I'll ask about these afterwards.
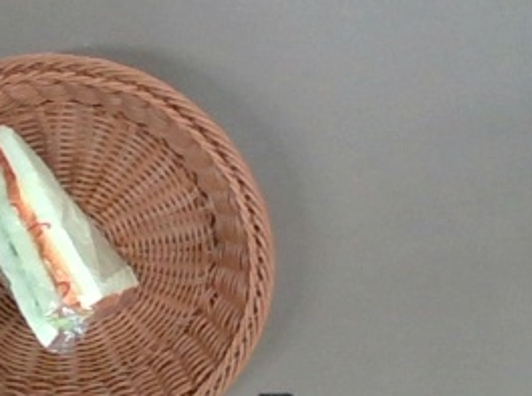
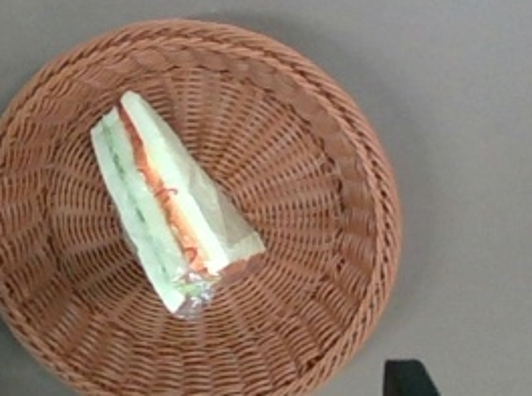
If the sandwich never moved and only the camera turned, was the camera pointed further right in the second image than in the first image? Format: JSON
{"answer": "no"}
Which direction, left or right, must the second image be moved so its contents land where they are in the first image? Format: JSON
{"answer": "left"}
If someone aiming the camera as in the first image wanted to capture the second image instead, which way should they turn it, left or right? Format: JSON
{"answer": "left"}
